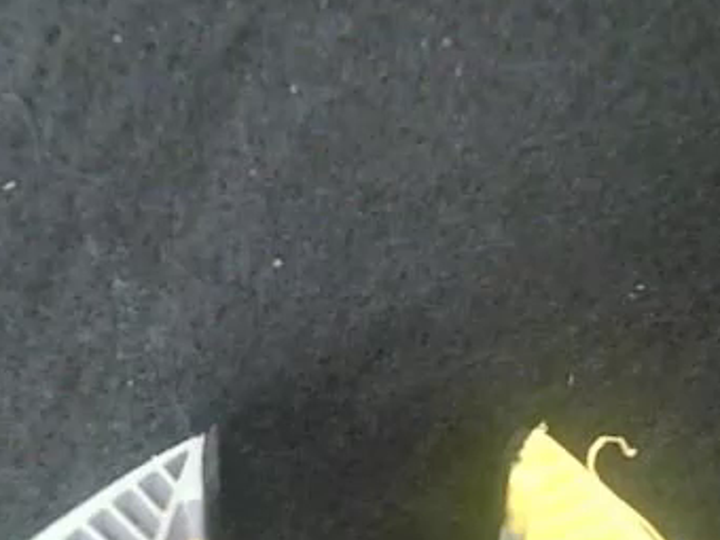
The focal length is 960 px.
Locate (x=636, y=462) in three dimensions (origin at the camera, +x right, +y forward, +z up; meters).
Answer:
(0.037, 0.129, -0.026)

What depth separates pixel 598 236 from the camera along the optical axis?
0.123m

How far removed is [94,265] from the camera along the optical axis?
11.8cm

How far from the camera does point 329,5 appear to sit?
4.52 inches

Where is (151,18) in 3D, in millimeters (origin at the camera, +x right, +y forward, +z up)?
(-24, 113, 29)

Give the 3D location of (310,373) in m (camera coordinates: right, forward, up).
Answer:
(-0.006, 0.123, -0.013)

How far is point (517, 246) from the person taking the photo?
12.2cm

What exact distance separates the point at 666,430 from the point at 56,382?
79mm

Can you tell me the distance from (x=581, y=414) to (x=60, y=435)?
0.222 ft

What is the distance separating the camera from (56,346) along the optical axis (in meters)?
0.119

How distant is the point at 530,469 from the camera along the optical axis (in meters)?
0.113

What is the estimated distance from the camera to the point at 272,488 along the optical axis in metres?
0.125

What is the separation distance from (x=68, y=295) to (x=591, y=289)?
0.216 ft

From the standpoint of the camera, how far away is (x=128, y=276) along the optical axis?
0.118 metres

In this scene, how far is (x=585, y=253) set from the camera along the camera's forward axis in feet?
0.404

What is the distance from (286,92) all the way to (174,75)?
0.013m

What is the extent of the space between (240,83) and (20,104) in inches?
1.03

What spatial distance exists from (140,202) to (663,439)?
7.4 cm
